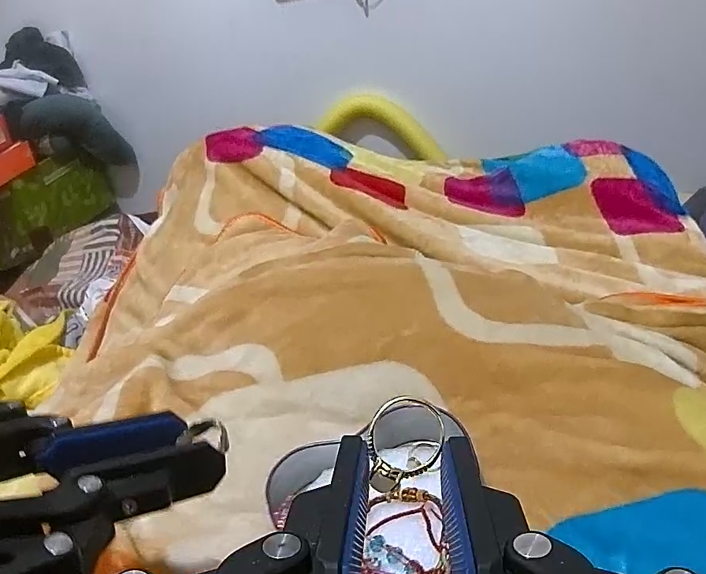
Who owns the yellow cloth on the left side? I can't tell from the photo who it belongs to.
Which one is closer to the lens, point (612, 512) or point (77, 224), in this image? Point (612, 512) is nearer.
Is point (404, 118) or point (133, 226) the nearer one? The closer one is point (133, 226).
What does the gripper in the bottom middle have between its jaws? A gold-coloured ring.
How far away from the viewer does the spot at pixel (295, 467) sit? Estimated at 0.229 m.
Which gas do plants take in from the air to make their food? Carbon dioxide.
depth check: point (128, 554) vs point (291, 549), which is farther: My answer is point (128, 554).
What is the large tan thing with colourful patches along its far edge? It is a soft, plush-looking blanket spread out over something.
